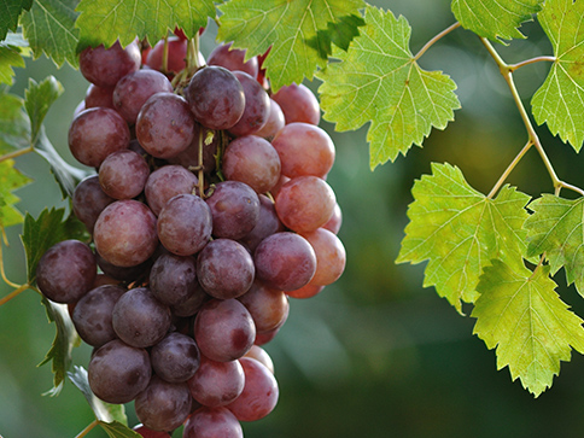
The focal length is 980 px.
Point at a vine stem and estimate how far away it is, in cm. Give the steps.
Position in the image: (526, 117)
Edge pixels: (486, 39), (560, 191)
Apparent size = sqrt((560 - 486)**2 + (191 - 39)**2) = 169 px
Actual size ~ 6.2 cm
Depth = focal length * actual size / apparent size = 980 * 6.2 / 169 = 36.0 cm
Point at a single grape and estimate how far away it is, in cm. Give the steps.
Position in the image: (126, 233)
Edge pixels: (111, 275), (134, 200)
Apparent size = sqrt((134 - 111)**2 + (275 - 200)**2) = 78 px
Actual size ~ 2.8 cm
Depth = focal length * actual size / apparent size = 980 * 2.8 / 78 = 35.2 cm
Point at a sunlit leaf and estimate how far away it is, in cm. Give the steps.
Position in the image: (385, 89)
Edge pixels: (360, 28), (419, 145)
Apparent size = sqrt((419 - 360)**2 + (145 - 28)**2) = 131 px
Actual size ~ 5.0 cm
Depth = focal length * actual size / apparent size = 980 * 5.0 / 131 = 37.4 cm
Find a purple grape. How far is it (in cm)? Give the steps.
Position in the image: (118, 372)
Edge pixels: (88, 383), (150, 360)
Apparent size = sqrt((150 - 88)**2 + (383 - 360)**2) = 66 px
Actual size ~ 2.3 cm
Depth = focal length * actual size / apparent size = 980 * 2.3 / 66 = 34.2 cm
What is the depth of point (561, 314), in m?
0.364
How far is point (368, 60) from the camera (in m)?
0.372
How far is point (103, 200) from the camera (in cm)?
36.2
